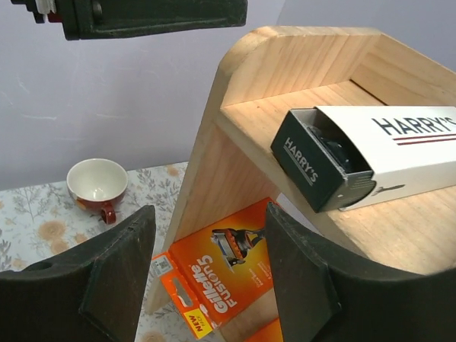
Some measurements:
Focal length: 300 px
Prompt: If a scanner read this picture from top to bottom, which of the red handle @ [108, 213] or the orange pack @ [269, 339] would get scanned last?
Response: The orange pack

Prompt: If the picture were reflected across its vertical centre line, is the red handle @ [108, 213] then to the right or left of the orange pack @ [269, 339]?
Response: Right

Prompt: From the viewpoint of someone facing the lens, which side is the red handle @ [108, 213] on when compared to the orange pack @ [269, 339], right or left?
Response: Right

Prompt: If the true camera distance of the orange pack @ [269, 339] were mistakenly recorded as the distance of the red handle @ [108, 213], would the recorded value for the red handle @ [108, 213] be too high or too low?
Response: Too low

Prompt: To make 'the orange pack @ [269, 339] is ___ the camera than the red handle @ [108, 213]' false, which would you put in the blank, farther from or closer to?
Response: Farther from

